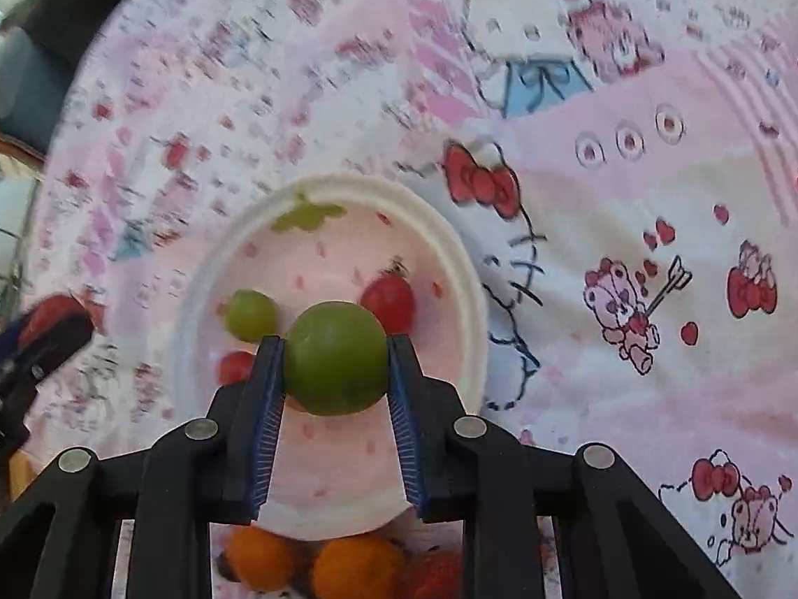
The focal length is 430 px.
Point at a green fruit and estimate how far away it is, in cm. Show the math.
Location: (335, 355)
Opposite edges: (336, 301), (336, 415)
Apparent size = 415 - 301 = 114 px
Real size ≈ 3.2 cm
Depth = focal length × real size / apparent size = 430 × 3.2 / 114 = 12.1 cm
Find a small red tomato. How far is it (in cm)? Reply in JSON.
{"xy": [234, 367], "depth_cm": 23.4}
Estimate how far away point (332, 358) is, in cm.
11.0
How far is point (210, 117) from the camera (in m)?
0.35
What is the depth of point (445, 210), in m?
0.21
